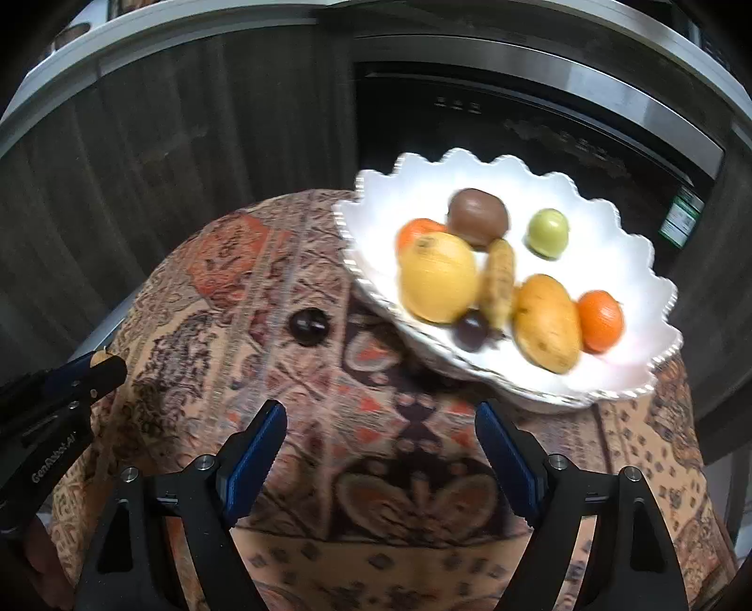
**To hold on to the green apple for as long as possible while panning, which way should the camera go, left or right?**
right

**Suppose the green apple and a cup placed at the exact middle of the image trade positions. Which way does the green apple travel, right or left?**
left

